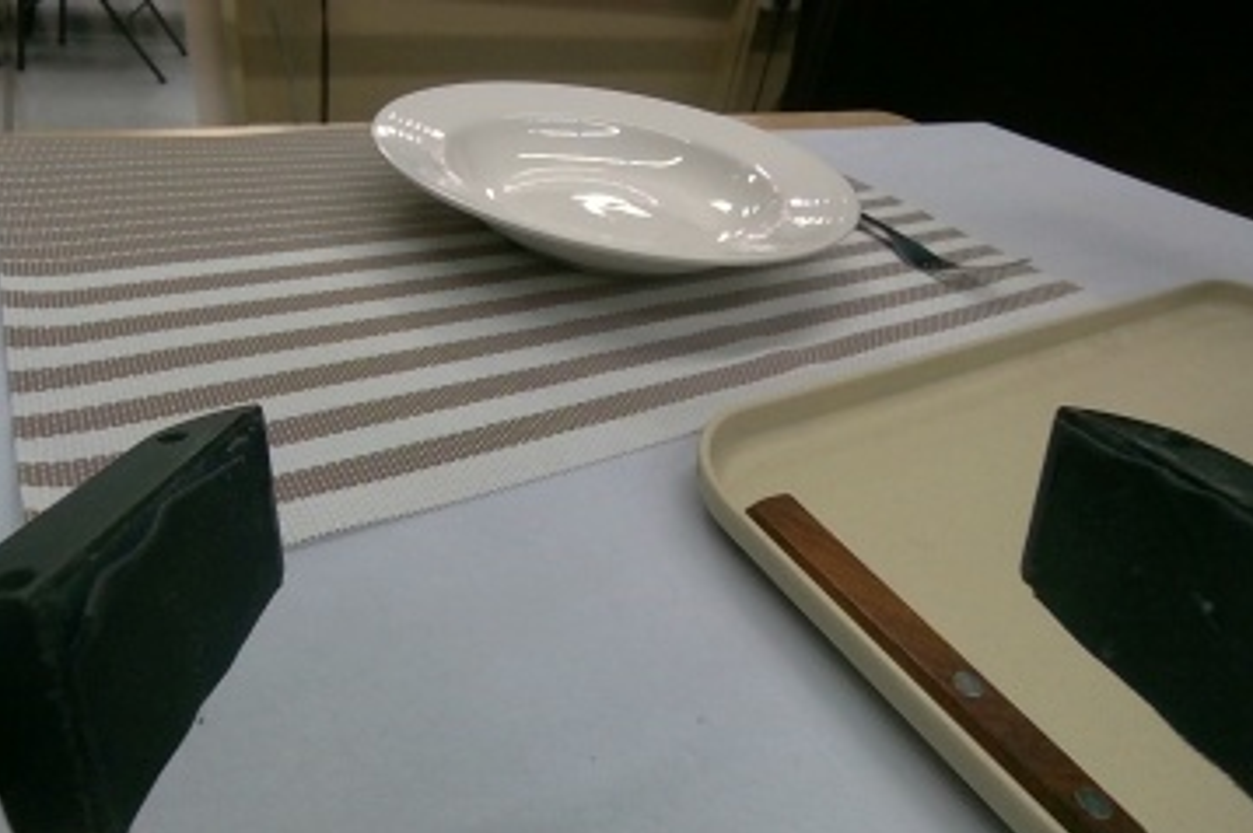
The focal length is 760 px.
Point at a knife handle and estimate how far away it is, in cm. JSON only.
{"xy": [974, 705], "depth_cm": 15.3}
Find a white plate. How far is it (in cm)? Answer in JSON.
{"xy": [635, 183], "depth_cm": 38.9}
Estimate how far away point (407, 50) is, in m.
1.501
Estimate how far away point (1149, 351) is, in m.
0.328
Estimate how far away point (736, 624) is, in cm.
17.8
